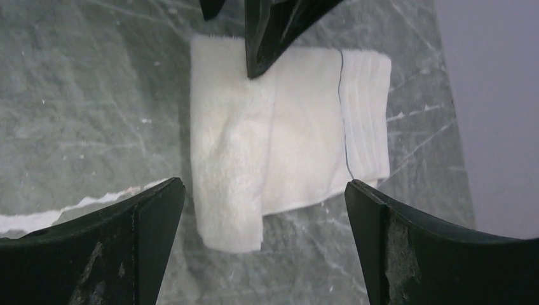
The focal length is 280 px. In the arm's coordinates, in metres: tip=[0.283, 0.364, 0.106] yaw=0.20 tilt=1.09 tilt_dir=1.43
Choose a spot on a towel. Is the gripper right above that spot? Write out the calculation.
Towel: pixel (288, 128)
Where the gripper would land: (226, 185)
Gap right in the image ~ 0.074 m
Gap up in the image ~ 0.053 m
Image right, in the arm's axes = (cos(yaw), sin(yaw)) = (cos(0.20), sin(0.20)) = (0.980, 0.199)
Image up, in the arm's axes = (-sin(yaw), cos(yaw)) = (-0.199, 0.980)
Move = gap right * image right + gap up * image up = 0.074 * (0.980, 0.199) + 0.053 * (-0.199, 0.980) = (0.062, 0.067) m
Target = tip + move = (0.283, 0.364) + (0.062, 0.067) = (0.345, 0.431) m
Distance to move = sqrt(0.062**2 + 0.067**2) = 0.091 m
Lined up (within 0.02 m)? 0.091 >= 0.02, so no
